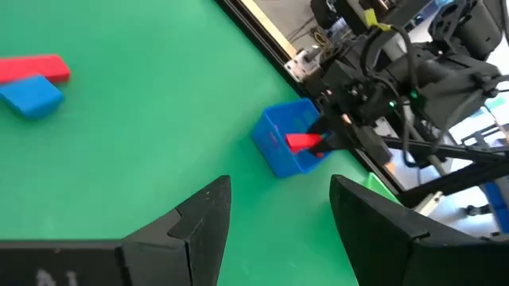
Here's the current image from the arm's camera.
Q: The red block at 20,67 never gets reached by a sideways scan starting at the image centre if the scan goes which way, left or right?
A: right
Q: To set a sponge in the opposite half of the image from the bright blue block at 33,96, should the robot put it in the right or left half?
A: right
Q: If someone blew on the bright blue block at 33,96 from the side facing the middle of the photo, which way would it drift in the image, right or left?
A: left
